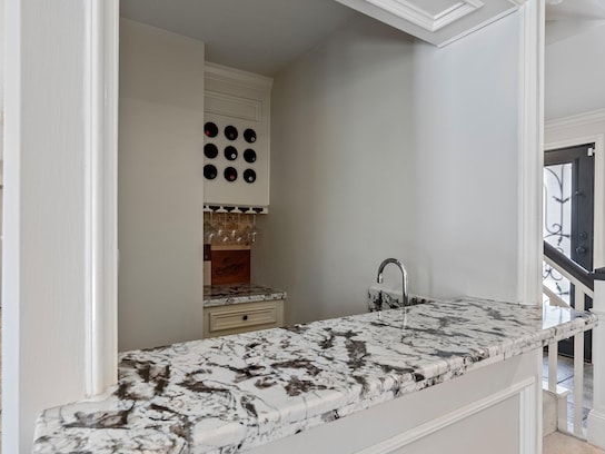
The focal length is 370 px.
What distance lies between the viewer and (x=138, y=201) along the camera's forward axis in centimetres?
214

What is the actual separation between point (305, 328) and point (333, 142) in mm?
1572

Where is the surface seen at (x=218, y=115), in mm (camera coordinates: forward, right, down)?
(2828, -645, -854)

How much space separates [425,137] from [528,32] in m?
0.51

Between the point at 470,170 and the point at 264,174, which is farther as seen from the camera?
the point at 264,174

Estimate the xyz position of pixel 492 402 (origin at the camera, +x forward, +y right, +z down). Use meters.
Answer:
(1.13, 0.57, 0.53)

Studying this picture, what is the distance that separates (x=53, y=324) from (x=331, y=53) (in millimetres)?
2276

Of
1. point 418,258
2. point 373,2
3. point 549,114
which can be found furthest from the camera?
point 549,114

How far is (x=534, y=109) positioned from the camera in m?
1.28

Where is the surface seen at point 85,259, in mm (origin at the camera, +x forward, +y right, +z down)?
(582, -348, 53)

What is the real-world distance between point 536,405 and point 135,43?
2.61 metres

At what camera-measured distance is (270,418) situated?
1.79ft

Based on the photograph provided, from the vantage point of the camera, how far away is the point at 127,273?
82.0 inches

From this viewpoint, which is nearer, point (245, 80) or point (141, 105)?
point (141, 105)

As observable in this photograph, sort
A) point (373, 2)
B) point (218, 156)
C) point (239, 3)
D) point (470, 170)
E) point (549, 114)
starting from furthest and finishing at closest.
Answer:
point (549, 114) → point (218, 156) → point (239, 3) → point (470, 170) → point (373, 2)

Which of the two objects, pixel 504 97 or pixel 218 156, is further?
pixel 218 156

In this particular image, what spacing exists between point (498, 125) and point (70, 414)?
148 centimetres

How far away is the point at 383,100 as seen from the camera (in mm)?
1964

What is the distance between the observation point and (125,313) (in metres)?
2.05

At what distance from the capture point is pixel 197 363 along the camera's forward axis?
75 centimetres

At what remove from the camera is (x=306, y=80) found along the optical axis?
8.60ft

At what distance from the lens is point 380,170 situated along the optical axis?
1971mm

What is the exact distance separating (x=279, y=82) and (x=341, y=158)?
1.08 metres
